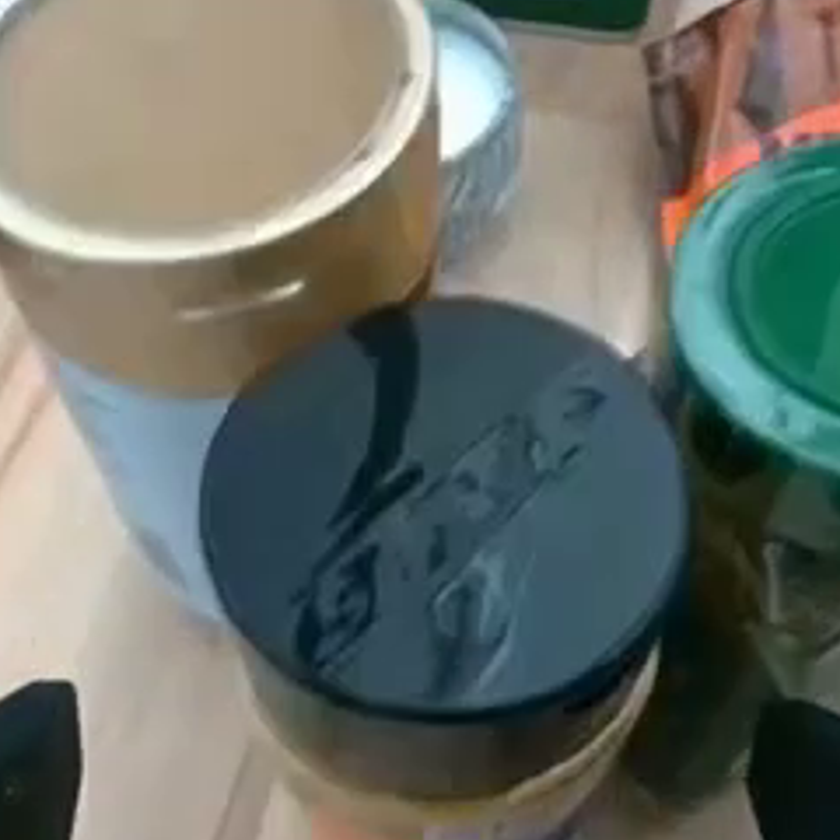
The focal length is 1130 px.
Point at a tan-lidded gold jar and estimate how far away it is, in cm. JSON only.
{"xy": [190, 85], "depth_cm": 13.8}
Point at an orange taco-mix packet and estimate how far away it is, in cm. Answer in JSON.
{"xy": [789, 71], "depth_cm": 24.6}
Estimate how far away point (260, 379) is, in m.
0.114
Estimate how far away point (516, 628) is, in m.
0.098
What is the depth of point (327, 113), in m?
0.133
